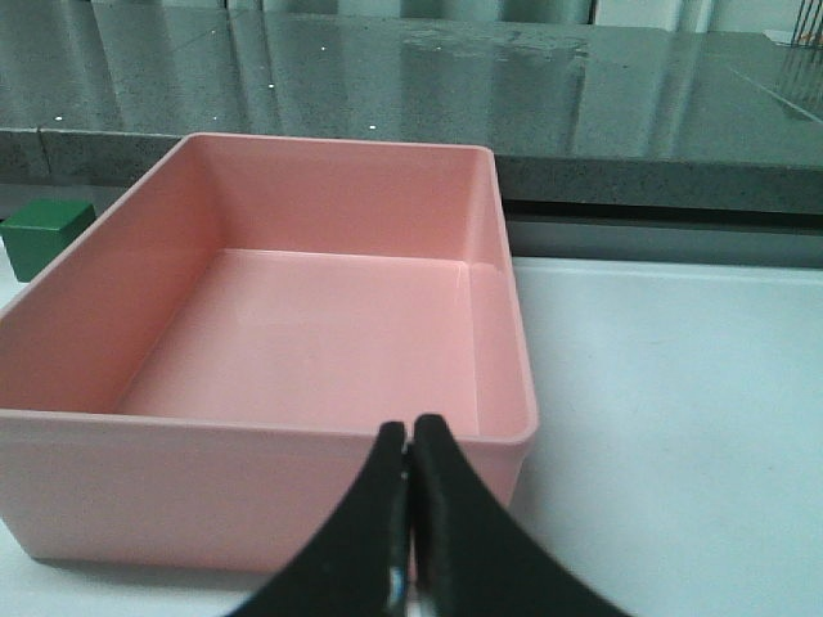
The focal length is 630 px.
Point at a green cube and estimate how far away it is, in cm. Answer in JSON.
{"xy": [44, 225], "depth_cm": 47.9}
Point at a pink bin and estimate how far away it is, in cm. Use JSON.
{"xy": [280, 295], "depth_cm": 48.2}
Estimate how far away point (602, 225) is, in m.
0.530
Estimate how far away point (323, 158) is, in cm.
49.0
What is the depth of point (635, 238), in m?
0.535
